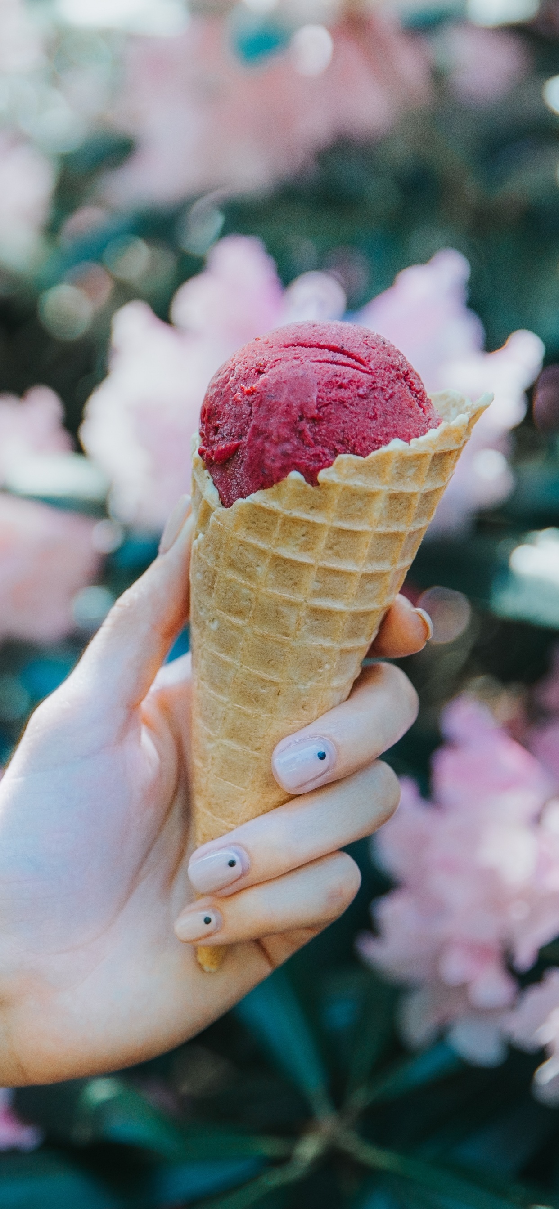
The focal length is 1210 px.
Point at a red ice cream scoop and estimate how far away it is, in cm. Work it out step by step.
Location: (306, 404)
Endpoints: (202, 440), (413, 370)
Size in pixels = √((413 − 202)² + (440 − 370)²) = 222 px
True size ≈ 5.0 cm
Depth = focal length × true size / size in pixels = 1210 × 5.0 / 222 = 27.3 cm
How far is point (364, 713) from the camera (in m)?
0.307
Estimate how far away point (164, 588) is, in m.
0.318
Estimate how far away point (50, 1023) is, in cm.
31.1
